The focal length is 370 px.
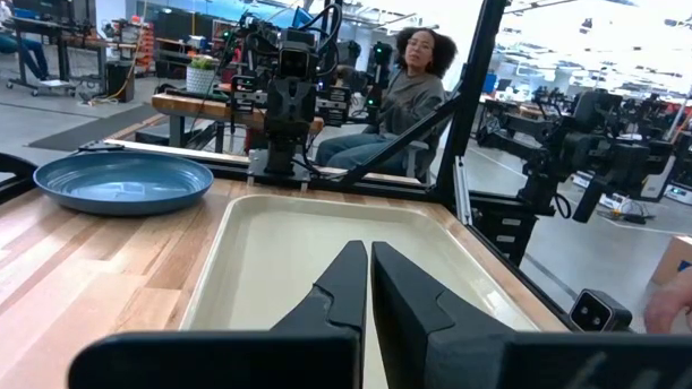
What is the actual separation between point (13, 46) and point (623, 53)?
7604 millimetres

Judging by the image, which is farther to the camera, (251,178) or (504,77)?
(504,77)

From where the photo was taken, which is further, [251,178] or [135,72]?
[135,72]

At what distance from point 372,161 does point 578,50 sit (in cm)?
512.1

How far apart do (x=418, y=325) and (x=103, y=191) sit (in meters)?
0.658

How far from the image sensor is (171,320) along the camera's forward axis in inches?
13.44

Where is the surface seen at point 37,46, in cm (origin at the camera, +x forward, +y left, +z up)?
(456.4, 389.2, 186.7)

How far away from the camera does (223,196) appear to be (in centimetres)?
65.0

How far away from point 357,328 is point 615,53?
5.839 meters

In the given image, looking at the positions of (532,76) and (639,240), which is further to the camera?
(532,76)

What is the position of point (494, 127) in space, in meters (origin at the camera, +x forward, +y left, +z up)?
(1.030, -0.416, 0.189)

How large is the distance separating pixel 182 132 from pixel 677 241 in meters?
3.404

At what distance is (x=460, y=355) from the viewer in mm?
46

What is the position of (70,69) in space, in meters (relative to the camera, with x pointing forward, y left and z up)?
(4.906, 3.739, 1.700)

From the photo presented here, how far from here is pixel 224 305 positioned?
1.230 feet

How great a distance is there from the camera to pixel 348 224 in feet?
2.031

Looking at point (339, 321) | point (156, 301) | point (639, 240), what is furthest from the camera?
point (639, 240)

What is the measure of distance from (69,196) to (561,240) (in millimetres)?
3620

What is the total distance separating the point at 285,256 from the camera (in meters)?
0.489

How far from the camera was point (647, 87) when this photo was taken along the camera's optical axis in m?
4.504

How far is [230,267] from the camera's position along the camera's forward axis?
0.442 m

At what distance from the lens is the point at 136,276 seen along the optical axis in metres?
0.394

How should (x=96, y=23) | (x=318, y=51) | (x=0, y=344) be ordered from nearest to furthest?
(x=0, y=344) → (x=318, y=51) → (x=96, y=23)
